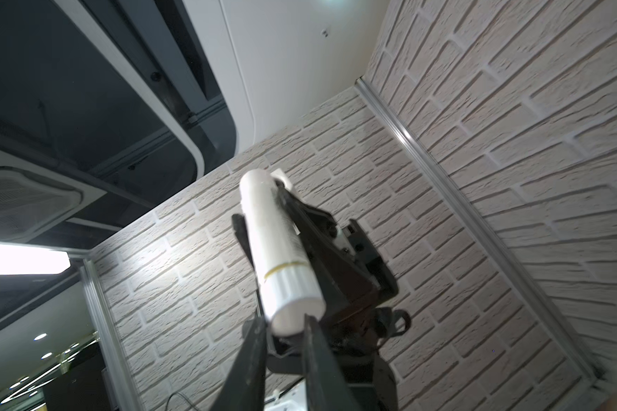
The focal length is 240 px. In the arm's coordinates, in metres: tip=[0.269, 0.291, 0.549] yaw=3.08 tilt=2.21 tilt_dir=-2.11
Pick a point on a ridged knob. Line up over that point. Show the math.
Ridged knob: at (291, 285)
Going straight down, the gripper lands at: (288, 331)
Gap right in the picture ≈ 0.010 m
Gap up in the picture ≈ -0.009 m (as if seen from straight overhead; perspective puts the point's pixel above the landing spot)
Picture right, in the arm's axes = (cos(yaw), sin(yaw)) = (cos(3.08), sin(3.08)) = (-0.998, 0.062)
Picture up, in the arm's axes = (-sin(yaw), cos(yaw)) = (-0.062, -0.998)
Move = gap right × picture right + gap up × picture up = 0.010 × (-0.998, 0.062) + (-0.009) × (-0.062, -0.998) = (-0.009, 0.010) m
New position = tip + move = (0.269, 0.291) + (-0.009, 0.010) = (0.260, 0.301) m
Distance to move = √((-0.009)² + 0.010²) = 0.013 m
Lined up to begin with (within 0.02 m)? 0.013 < 0.02, so yes
